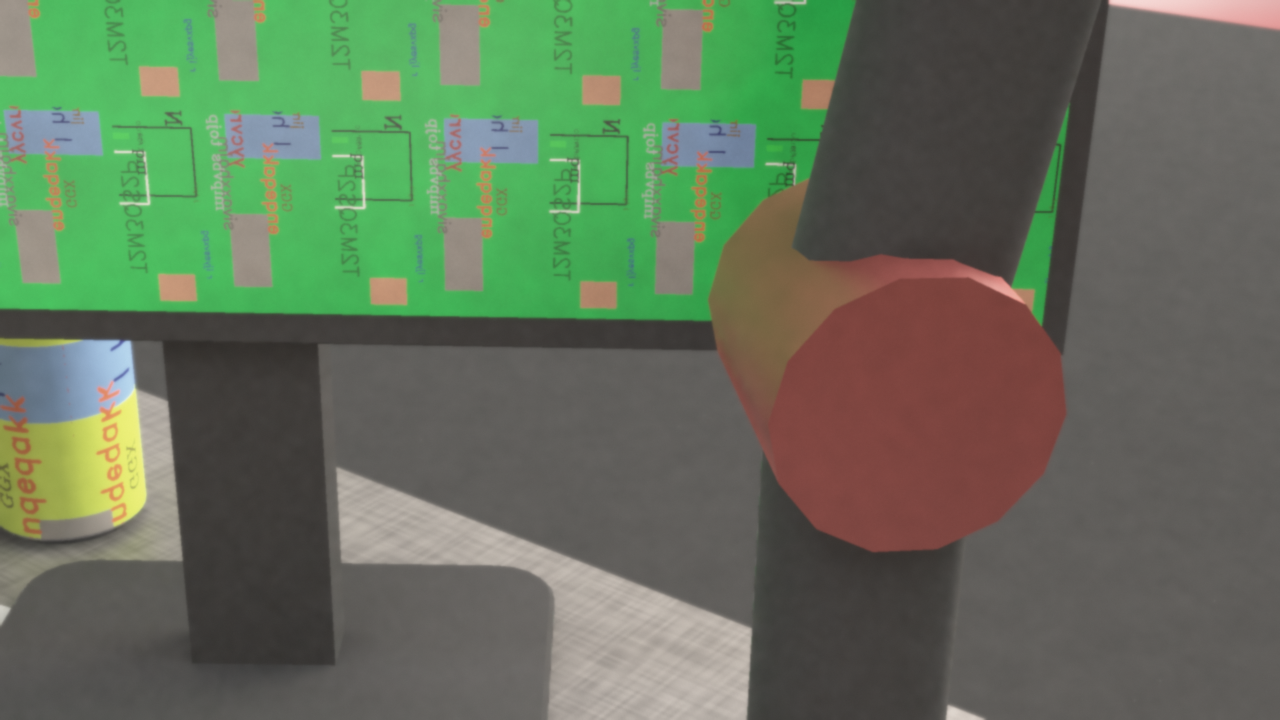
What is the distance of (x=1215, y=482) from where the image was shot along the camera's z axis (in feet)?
7.302

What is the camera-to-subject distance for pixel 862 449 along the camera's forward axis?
0.449 m

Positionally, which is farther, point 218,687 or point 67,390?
point 67,390

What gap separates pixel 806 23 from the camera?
0.567m

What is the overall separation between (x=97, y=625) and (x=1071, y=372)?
202.3cm

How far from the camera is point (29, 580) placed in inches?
29.39

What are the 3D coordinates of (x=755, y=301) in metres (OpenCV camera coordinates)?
(0.031, -0.016, 0.472)

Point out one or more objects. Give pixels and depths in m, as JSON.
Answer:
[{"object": "can", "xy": [68, 439], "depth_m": 0.753}]

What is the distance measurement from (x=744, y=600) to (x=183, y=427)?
135.5 centimetres

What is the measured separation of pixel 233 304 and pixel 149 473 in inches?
10.39

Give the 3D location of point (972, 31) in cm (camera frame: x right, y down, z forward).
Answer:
(8.0, -7.9, 42.3)

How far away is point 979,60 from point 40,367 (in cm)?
46.3

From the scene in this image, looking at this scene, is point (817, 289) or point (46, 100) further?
point (46, 100)

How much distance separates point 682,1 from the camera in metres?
0.564

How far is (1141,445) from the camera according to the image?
2.319m

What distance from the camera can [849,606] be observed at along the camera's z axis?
0.485m

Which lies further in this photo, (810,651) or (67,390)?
(67,390)

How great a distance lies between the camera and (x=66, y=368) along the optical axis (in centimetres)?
74.1
